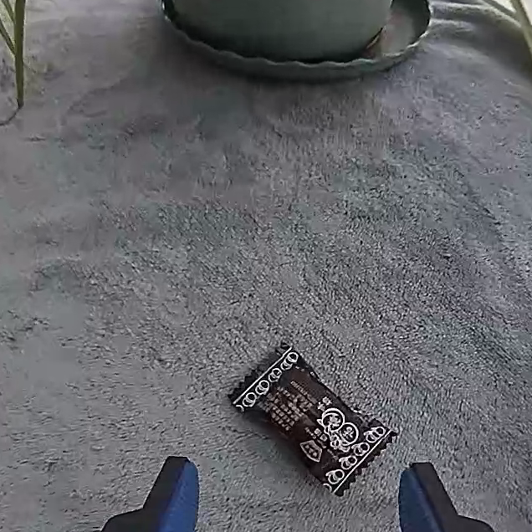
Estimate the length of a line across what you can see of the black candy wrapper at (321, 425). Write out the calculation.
Real span ≈ 5.0 cm
Edges: (256, 367), (367, 465)
Apparent span = √((367 - 256)² + (465 - 367)²) = 148 px
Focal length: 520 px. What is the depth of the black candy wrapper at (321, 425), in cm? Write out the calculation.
Distance from the camera = focal length · real span / apparent span = 520 · 5.0 / 148 = 17.6 cm
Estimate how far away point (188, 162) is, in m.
0.211
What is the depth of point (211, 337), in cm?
18.2
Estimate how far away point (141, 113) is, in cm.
22.2
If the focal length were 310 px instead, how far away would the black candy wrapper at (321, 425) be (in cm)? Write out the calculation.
Distance from the camera = focal length · real span / apparent span = 310 · 5.0 / 148 = 10.5 cm
